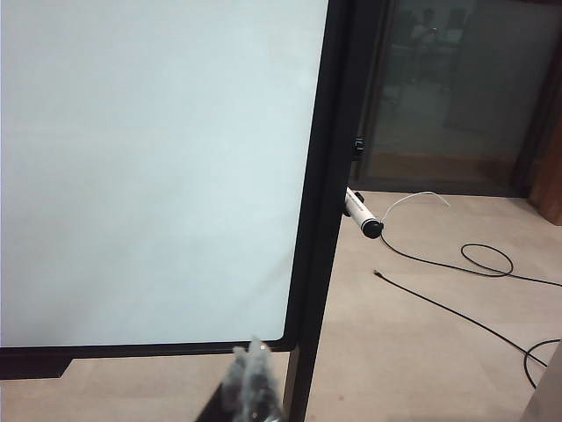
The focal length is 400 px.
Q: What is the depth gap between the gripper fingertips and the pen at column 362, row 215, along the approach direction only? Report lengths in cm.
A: 21.0 cm
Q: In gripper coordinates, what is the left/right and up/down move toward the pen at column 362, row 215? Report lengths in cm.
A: 6.6 cm right / 9.0 cm down
